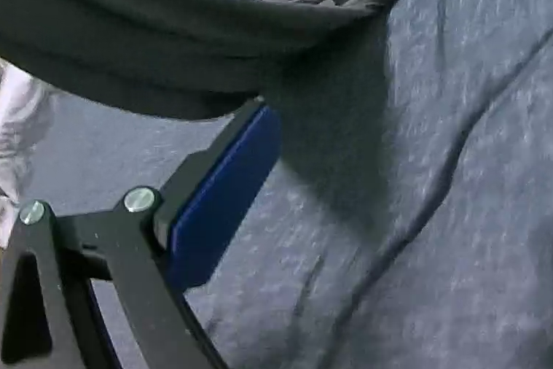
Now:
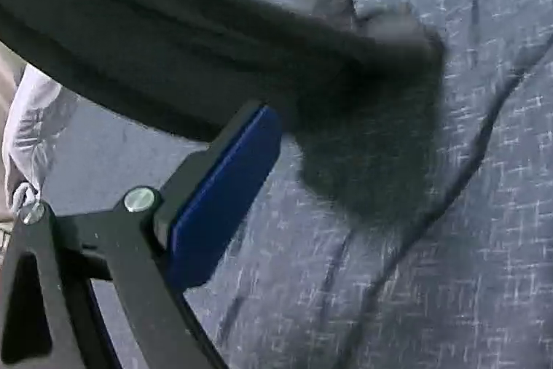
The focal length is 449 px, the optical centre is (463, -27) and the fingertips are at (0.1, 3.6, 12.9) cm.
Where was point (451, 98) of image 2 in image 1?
[416, 127]
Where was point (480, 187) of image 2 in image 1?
[446, 218]
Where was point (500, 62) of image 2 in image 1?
[465, 91]
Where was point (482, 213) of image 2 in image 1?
[448, 245]
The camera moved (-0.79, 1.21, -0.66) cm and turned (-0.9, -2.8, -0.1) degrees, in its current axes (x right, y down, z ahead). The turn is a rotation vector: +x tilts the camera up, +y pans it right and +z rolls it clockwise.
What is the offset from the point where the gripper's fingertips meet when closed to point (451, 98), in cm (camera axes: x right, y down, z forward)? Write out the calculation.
Same point in image 1: (416, 127)
Lens distortion: too large to triangulate
Depth by eye ~ 27.3 cm
Right of the camera ~ -0.8 cm
Down from the camera ~ 7.8 cm
From the fingertips = (right, down, depth) - fingertips = (-0.8, 7.8, 27.3) - (0.1, 3.6, 12.9) = (-0.9, 4.2, 14.4) cm
Between the fingers? no
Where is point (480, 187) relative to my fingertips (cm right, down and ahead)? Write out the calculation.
Same point in image 1: (446, 218)
Lens distortion: too large to triangulate
Depth by eye ~ 22.2 cm
Right of the camera ~ 0.9 cm
Down from the camera ~ 11.5 cm
From the fingertips = (right, down, depth) - fingertips = (0.9, 11.5, 22.2) - (0.1, 3.6, 12.9) = (0.8, 7.9, 9.3) cm
Between the fingers? no
